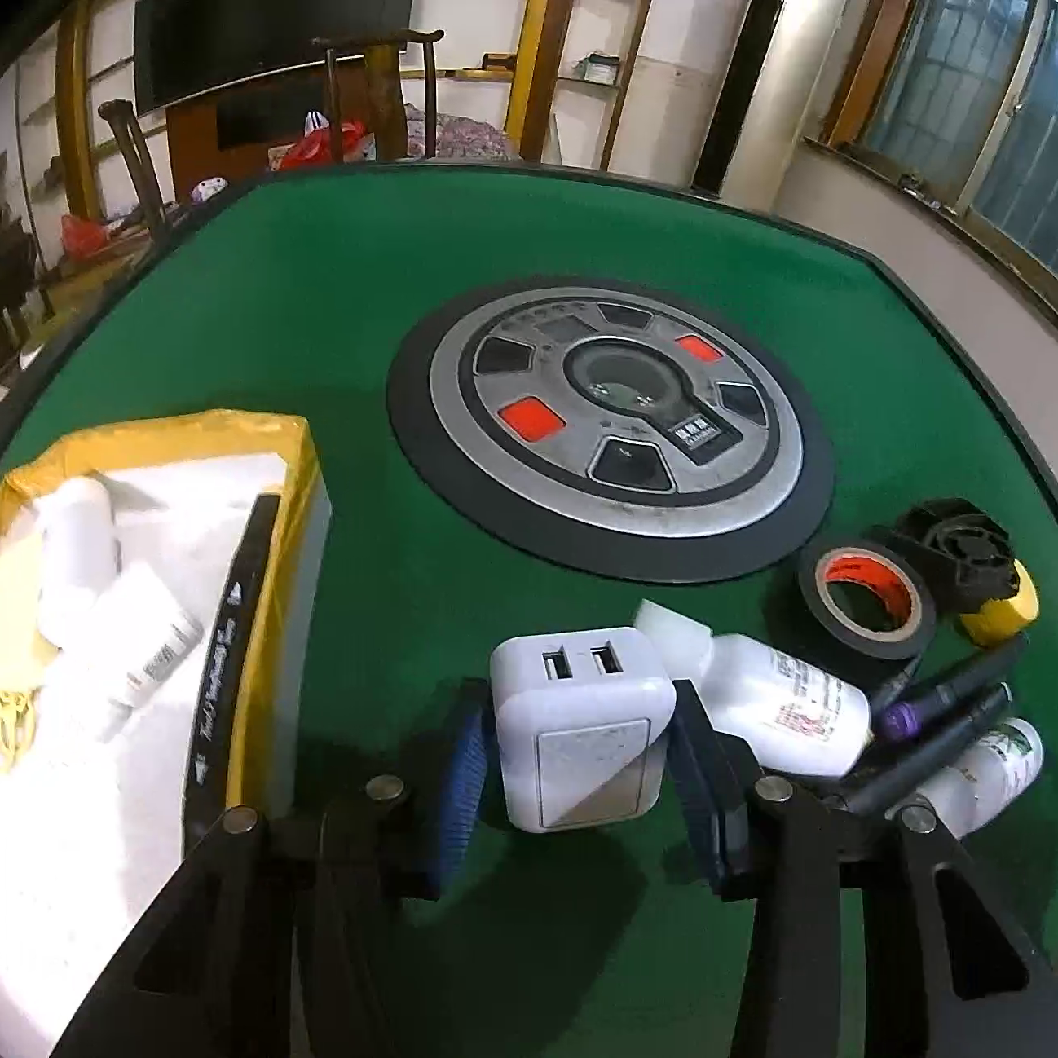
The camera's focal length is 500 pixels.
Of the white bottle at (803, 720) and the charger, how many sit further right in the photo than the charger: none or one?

one

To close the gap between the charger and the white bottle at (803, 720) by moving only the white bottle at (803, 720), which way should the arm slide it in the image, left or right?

left

